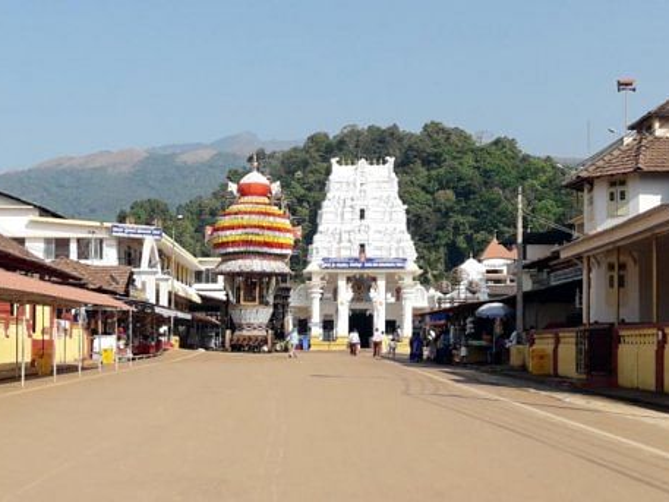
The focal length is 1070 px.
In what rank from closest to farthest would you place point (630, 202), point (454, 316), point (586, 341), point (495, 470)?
point (495, 470) < point (586, 341) < point (630, 202) < point (454, 316)

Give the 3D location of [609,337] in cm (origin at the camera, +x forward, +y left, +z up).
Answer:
(2872, -737, -231)

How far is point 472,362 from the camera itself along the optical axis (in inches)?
1847

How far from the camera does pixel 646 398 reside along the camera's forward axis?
73.3ft

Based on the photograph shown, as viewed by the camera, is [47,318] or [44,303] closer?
[44,303]

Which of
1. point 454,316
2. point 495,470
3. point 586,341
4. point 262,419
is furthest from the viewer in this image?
point 454,316

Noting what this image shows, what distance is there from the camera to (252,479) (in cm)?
950

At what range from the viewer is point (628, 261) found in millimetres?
37257

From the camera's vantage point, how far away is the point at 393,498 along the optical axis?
859 cm

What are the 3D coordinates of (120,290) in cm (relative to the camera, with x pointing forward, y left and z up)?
(5037, 1004, -186)

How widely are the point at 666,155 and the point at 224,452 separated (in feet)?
93.2

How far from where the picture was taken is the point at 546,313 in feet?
169

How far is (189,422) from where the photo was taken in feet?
50.2

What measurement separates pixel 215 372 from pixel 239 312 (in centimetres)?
2862

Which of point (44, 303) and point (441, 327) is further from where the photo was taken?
point (441, 327)

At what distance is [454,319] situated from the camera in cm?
5763

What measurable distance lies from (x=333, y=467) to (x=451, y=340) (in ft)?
139

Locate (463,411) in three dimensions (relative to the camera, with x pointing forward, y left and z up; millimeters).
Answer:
(18314, -2200, -2750)

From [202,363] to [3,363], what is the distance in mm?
9233

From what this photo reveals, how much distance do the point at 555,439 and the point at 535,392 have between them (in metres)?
12.0

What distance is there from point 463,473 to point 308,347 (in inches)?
2668

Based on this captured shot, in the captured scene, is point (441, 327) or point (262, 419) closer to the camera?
point (262, 419)

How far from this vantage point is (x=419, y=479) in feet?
31.9
